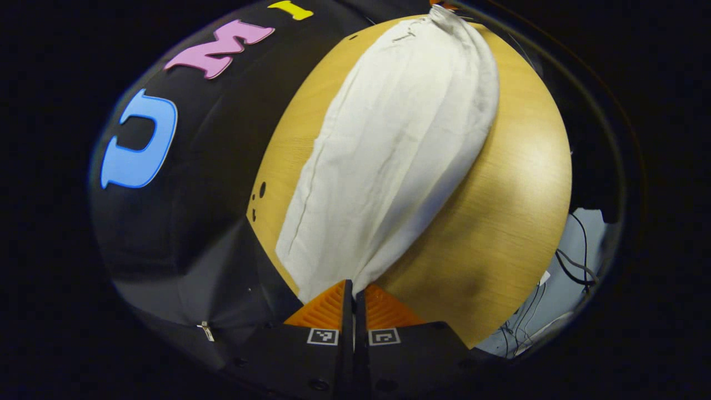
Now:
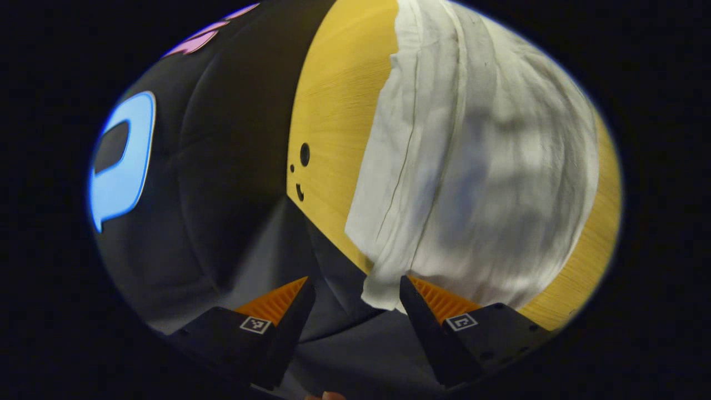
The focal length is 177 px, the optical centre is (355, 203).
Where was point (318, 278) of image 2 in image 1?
[255, 282]
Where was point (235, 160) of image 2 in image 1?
[217, 181]
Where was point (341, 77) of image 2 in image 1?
[295, 142]
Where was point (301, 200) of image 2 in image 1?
[253, 221]
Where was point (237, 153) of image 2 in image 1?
[219, 176]
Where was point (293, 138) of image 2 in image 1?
[259, 175]
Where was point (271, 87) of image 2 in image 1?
[255, 133]
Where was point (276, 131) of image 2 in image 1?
[249, 166]
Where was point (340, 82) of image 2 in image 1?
[294, 146]
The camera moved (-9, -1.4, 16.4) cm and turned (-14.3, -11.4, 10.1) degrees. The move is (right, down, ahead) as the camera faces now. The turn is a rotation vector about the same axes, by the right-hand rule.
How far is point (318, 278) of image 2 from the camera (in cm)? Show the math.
Match in image 1: (255, 282)
Lens distortion: too large to triangulate
Depth by eye ≈ 48.4 cm
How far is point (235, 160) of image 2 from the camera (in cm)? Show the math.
Match in image 1: (217, 181)
Lens distortion: too large to triangulate
Depth by eye ≈ 33.3 cm
